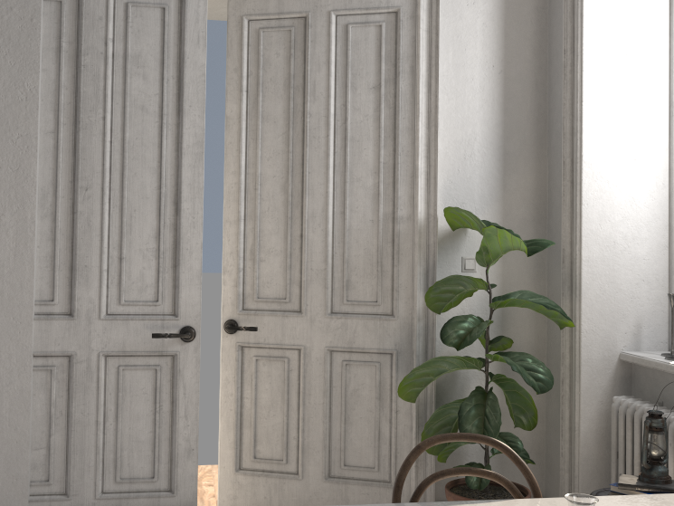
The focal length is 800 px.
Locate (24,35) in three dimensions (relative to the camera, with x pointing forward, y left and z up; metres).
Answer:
(3.74, 1.49, 1.03)

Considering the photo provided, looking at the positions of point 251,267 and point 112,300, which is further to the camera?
point 251,267

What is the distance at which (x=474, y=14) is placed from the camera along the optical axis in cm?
417

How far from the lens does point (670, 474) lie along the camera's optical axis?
131 inches

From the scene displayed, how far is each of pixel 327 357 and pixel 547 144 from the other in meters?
1.61

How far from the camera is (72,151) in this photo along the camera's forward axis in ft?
12.5

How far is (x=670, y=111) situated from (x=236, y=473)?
2893mm

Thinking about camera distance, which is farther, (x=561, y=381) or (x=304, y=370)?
(x=304, y=370)

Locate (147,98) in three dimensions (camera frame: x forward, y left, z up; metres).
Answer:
(3.90, 0.93, 0.76)

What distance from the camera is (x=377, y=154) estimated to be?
419 cm

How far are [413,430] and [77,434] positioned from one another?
165 cm

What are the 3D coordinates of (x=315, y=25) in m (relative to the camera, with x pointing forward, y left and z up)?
(4.23, 0.12, 1.21)

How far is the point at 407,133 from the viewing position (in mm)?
4130

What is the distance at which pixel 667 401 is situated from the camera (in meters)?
3.67

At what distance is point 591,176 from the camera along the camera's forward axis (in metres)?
3.90

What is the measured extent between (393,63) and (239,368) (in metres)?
1.82

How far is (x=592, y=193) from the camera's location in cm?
390

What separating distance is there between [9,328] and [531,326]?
8.53 feet

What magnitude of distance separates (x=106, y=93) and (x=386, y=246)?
1598 mm

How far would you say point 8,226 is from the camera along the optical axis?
3737 mm
